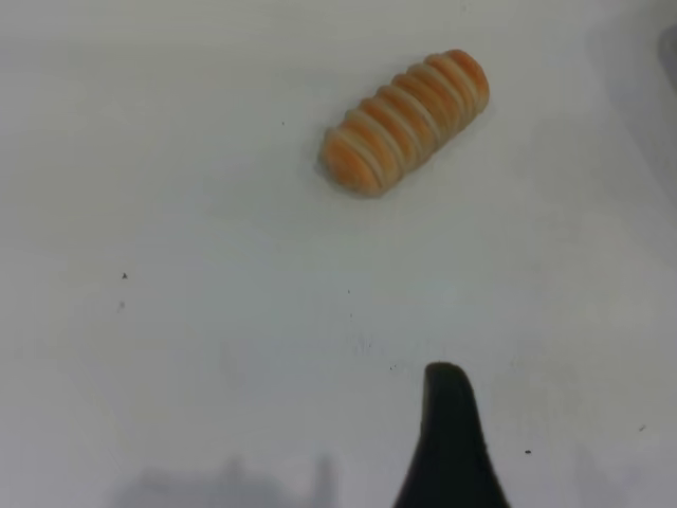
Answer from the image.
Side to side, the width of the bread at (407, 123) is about 6.3 centimetres.
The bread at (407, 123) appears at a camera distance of 46.4 centimetres.
